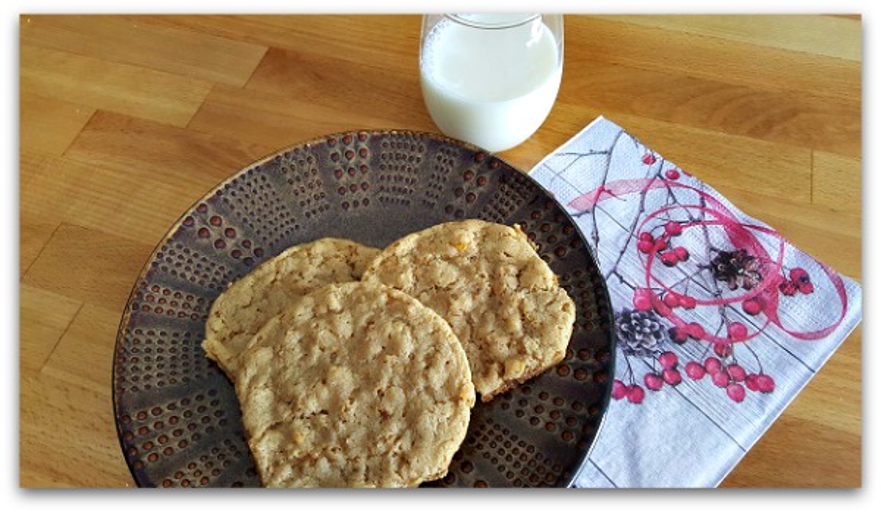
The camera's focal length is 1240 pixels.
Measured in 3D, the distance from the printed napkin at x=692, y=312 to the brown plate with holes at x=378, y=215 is 18.2cm.
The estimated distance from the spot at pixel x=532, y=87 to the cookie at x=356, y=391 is 22.1cm.
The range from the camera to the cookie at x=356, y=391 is 59.9cm.
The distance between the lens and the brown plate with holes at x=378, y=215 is 69.5cm.
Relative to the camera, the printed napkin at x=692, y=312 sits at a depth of 68.1cm.
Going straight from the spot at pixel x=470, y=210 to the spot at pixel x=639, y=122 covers 14.2cm.
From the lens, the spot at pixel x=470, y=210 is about 69.0cm away.
